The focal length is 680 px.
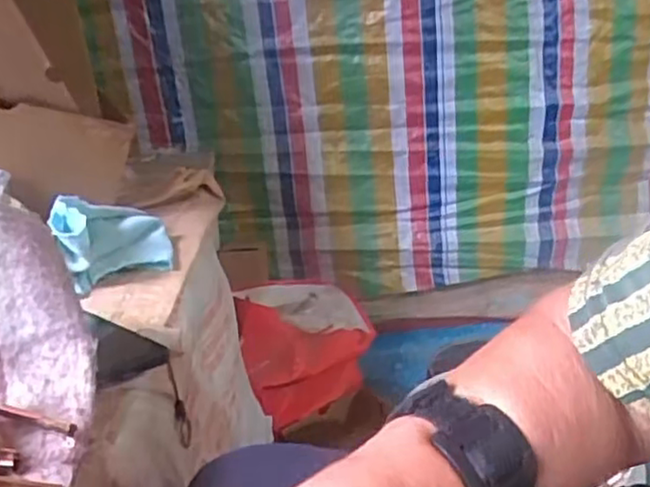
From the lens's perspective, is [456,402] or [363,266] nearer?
[456,402]

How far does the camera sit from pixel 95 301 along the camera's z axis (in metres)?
0.646

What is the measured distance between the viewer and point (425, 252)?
1331mm

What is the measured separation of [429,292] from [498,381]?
3.637 feet

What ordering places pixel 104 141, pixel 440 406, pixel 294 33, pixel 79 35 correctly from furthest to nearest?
1. pixel 294 33
2. pixel 79 35
3. pixel 104 141
4. pixel 440 406

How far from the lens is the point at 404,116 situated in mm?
1238

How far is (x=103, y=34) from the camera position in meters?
1.128

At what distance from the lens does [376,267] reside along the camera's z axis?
1344mm

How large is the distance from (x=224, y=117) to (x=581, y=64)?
2.157 ft

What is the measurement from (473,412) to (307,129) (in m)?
1.026

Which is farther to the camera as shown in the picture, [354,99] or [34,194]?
[354,99]

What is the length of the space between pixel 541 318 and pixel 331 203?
3.242 ft

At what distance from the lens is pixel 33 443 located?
0.369 m

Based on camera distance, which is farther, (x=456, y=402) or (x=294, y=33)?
(x=294, y=33)

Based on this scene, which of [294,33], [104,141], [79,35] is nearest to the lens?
[104,141]

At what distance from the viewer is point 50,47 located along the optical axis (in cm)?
111.5

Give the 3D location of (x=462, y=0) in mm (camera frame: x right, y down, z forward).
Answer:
(231, -409, 1141)

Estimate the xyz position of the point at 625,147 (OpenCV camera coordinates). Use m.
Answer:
(0.564, -0.181, 1.279)

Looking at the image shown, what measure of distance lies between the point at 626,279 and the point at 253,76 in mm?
1056

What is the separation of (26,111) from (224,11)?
59.5 cm

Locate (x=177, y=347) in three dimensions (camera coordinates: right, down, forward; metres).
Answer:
(-0.125, 0.088, 0.571)

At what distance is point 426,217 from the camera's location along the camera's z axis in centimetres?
130.1

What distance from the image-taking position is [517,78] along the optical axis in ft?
4.023
